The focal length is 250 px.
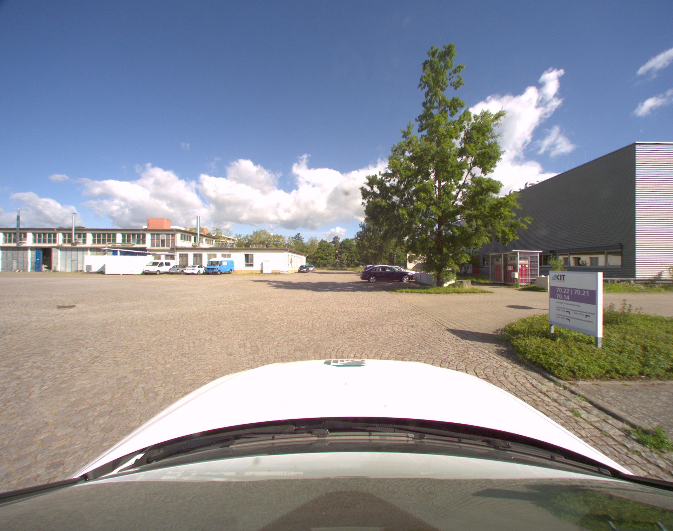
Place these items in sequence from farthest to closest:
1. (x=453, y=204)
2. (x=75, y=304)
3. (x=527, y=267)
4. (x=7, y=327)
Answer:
(x=527, y=267) → (x=453, y=204) → (x=75, y=304) → (x=7, y=327)

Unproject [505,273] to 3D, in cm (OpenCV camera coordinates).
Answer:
(1138, 65, 1744)

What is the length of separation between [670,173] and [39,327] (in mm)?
29889

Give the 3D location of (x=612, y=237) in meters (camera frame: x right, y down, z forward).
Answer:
(17.71, -1.69, 16.45)

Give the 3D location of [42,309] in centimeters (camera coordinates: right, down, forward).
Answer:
(-1103, 167, 930)

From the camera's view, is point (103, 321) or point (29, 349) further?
point (103, 321)

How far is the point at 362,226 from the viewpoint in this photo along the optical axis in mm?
43140

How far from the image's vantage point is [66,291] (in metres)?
14.7

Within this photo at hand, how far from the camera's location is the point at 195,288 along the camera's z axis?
1632 cm

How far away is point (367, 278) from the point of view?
2195cm

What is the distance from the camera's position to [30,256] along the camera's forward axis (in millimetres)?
42886

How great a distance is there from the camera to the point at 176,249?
4234 cm

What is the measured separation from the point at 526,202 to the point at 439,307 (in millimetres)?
22091

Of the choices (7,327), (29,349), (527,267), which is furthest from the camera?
(527,267)

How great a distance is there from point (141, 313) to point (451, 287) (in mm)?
14061

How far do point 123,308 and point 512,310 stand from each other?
13.3m

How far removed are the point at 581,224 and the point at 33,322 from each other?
29.2 meters

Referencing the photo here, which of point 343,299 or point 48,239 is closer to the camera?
point 343,299

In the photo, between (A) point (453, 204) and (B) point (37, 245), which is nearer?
(A) point (453, 204)

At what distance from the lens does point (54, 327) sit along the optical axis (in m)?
6.46

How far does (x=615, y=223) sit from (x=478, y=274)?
1206cm

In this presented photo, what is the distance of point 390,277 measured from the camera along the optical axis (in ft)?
71.4

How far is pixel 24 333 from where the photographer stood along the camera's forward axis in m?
5.98
